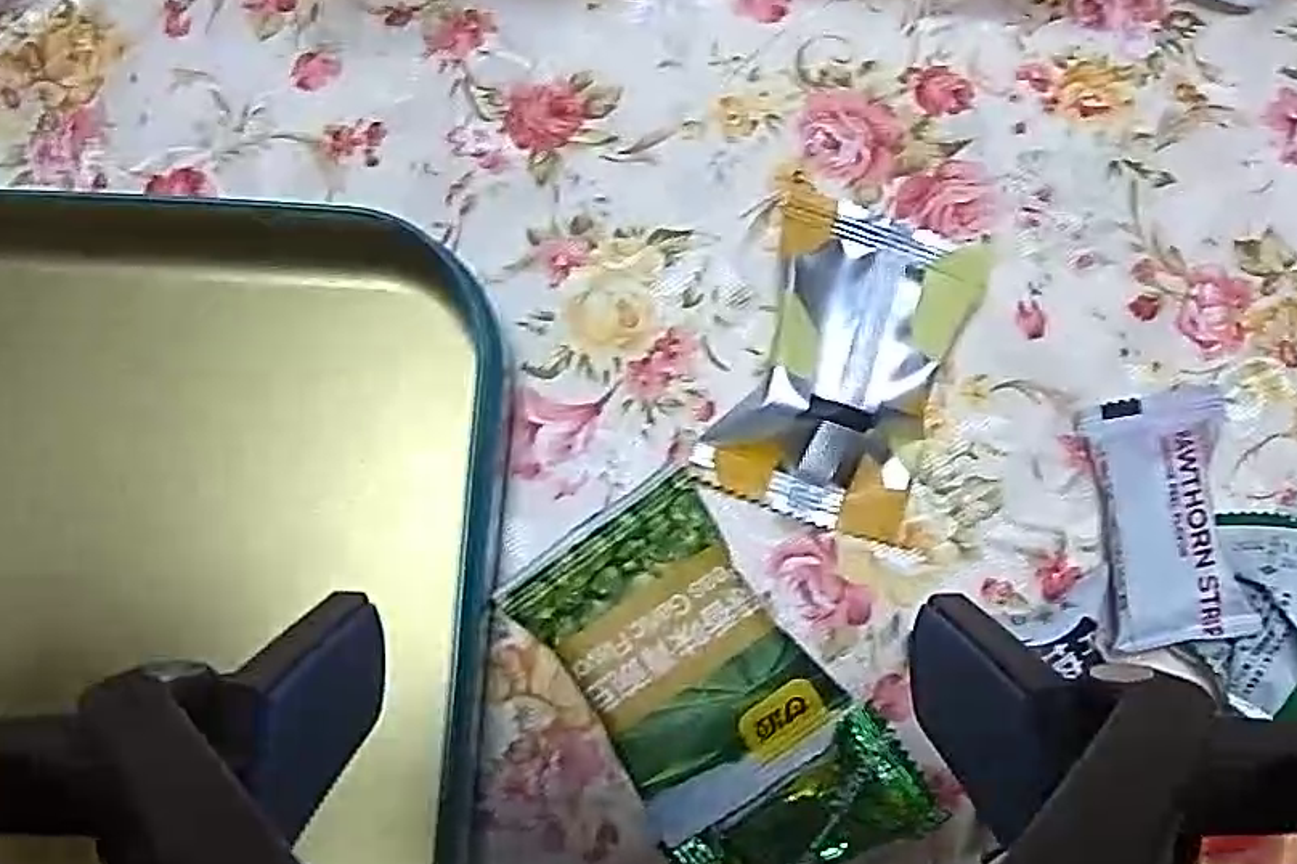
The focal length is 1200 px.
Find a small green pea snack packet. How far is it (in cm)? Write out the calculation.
Location: (760, 773)
Edges: (626, 766), (800, 648)
Size in the image = √((800 - 626)² + (766 - 648)²) = 210 px
Actual size ≈ 4.6 cm
Distance = focal length · actual size / size in the image = 1200 · 4.6 / 210 = 26.3 cm
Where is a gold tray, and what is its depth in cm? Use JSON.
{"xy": [117, 432], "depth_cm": 28.4}
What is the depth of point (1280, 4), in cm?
29.4
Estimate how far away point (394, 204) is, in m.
0.304
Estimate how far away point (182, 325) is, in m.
0.292
